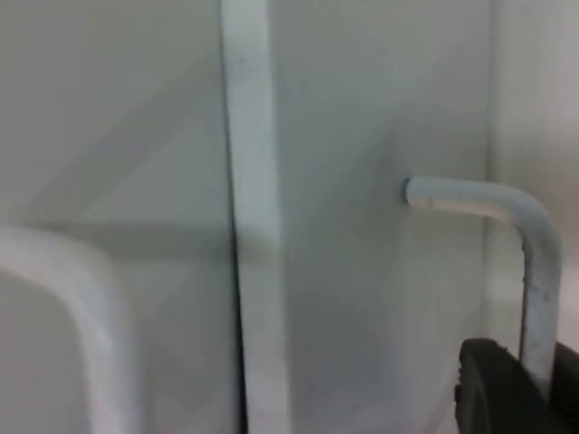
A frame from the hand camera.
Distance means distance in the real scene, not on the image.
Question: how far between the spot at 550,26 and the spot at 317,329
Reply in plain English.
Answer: Measured point to point, the spot at 550,26 and the spot at 317,329 are 97 mm apart.

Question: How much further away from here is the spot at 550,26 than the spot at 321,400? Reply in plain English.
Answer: The depth gap between the spot at 321,400 and the farther spot at 550,26 is 29 mm.

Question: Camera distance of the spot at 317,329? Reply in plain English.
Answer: The camera's distance to the spot at 317,329 comes out to 108 mm.

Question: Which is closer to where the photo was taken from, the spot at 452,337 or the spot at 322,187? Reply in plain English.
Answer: In the comparison between the spot at 452,337 and the spot at 322,187, the closer to the camera is the spot at 322,187.

